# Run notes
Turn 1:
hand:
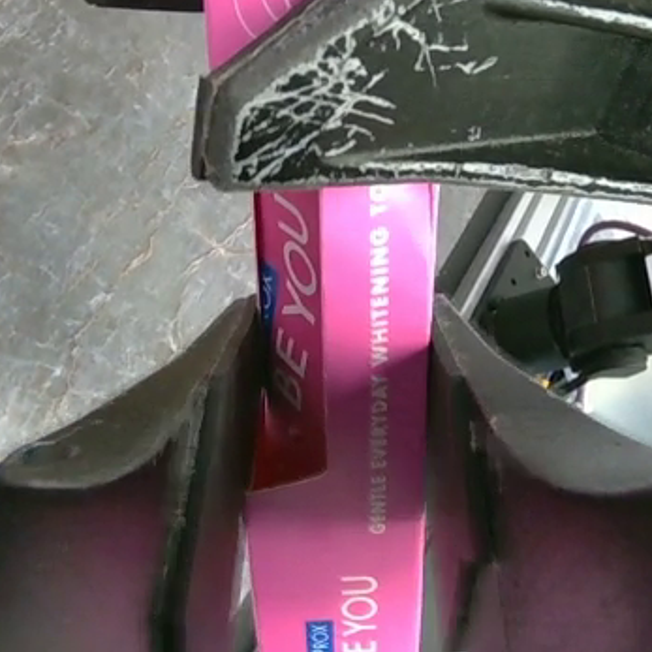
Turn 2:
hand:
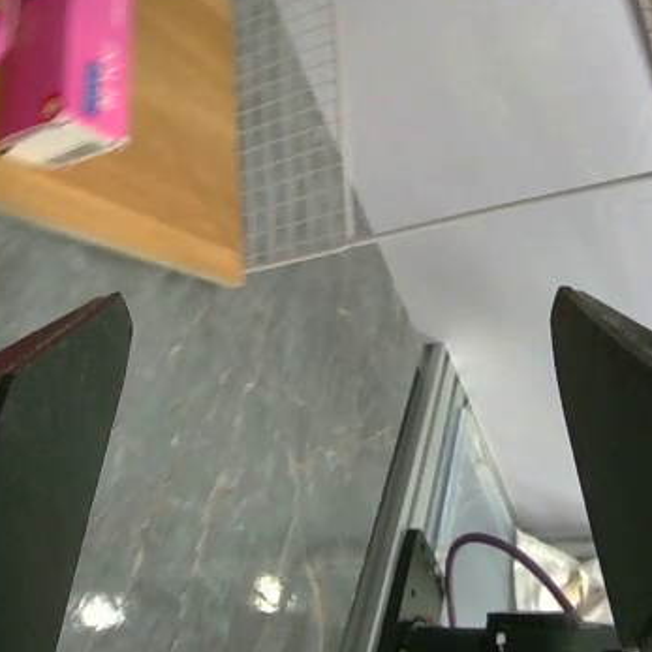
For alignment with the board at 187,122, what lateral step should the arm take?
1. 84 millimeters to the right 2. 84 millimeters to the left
2.
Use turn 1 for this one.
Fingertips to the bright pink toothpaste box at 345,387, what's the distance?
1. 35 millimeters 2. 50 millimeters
1.
